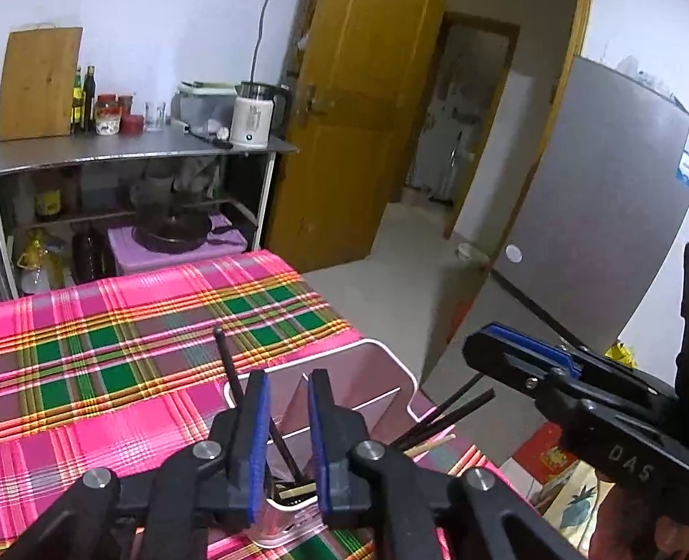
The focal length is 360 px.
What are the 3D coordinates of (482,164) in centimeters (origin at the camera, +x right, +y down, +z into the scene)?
(119.3, -96.7, 278.3)

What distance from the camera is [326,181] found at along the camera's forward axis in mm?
1693

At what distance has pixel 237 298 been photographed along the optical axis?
53.6 centimetres

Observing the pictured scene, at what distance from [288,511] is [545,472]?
144.5cm

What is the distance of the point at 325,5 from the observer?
44.36 inches

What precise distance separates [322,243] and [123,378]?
1635mm

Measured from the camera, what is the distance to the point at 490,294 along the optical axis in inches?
45.29

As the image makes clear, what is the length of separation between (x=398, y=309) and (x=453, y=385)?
26.42 inches

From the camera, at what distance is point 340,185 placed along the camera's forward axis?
178.0 cm

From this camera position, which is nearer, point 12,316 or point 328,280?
point 12,316

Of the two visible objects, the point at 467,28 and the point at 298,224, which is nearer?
the point at 298,224

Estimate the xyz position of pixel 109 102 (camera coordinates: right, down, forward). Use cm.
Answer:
(-89.2, -71.4, 106.0)

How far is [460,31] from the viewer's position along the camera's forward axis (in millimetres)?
2759

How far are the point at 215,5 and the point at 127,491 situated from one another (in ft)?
5.623

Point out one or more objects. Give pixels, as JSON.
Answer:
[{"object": "dark chopstick", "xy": [232, 376]}]

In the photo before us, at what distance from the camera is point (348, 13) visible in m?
1.212

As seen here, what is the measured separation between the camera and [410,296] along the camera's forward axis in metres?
2.113

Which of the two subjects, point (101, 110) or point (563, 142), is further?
point (101, 110)
